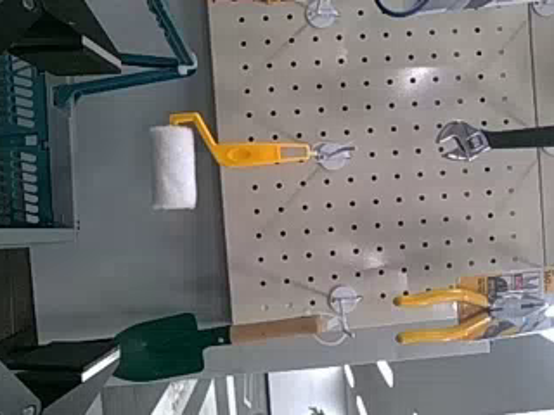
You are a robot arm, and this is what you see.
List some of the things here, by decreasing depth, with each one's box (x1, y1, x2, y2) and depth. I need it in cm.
- white pegboard: [209, 0, 544, 327], 45.7 cm
- clear suction cup hook: [313, 142, 357, 171], 44.9 cm
- yellow handled pliers: [393, 289, 545, 344], 38.3 cm

